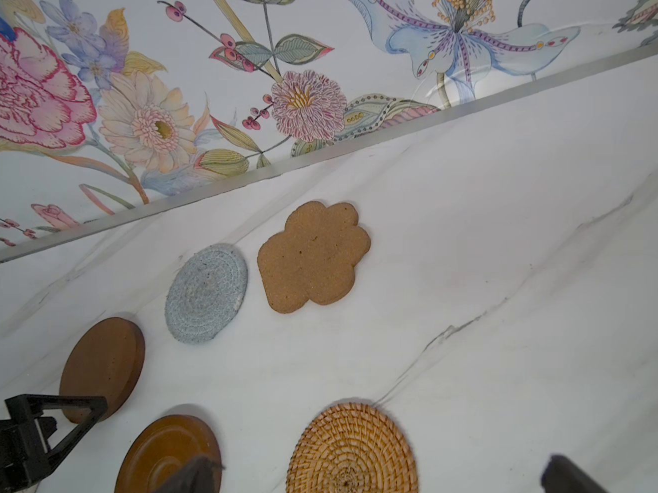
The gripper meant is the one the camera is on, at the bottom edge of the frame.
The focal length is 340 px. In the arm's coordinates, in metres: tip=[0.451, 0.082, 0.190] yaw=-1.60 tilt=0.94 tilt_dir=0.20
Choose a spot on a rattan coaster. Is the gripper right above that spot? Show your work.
Rattan coaster: at (351, 488)
Spot straight below the gripper: (449, 468)
Error right in the image ≈ -0.076 m
Error up in the image ≈ -0.014 m
Image right, in the arm's axes = (cos(yaw), sin(yaw)) = (cos(-1.60), sin(-1.60)) = (-0.029, -1.000)
Image up, in the arm's axes = (-sin(yaw), cos(yaw)) = (1.000, -0.029)
Move = error right * image right + error up * image up = -0.076 * (-0.029, -1.000) + (-0.014) * (1.000, -0.029) = (-0.012, 0.076) m
New position = tip + move = (0.451, 0.082) + (-0.012, 0.076) = (0.439, 0.158) m
Length of the move = sqrt((-0.012)^2 + 0.076^2) = 0.077 m
Lined up (within 0.02 m)? 0.077 >= 0.02, so no
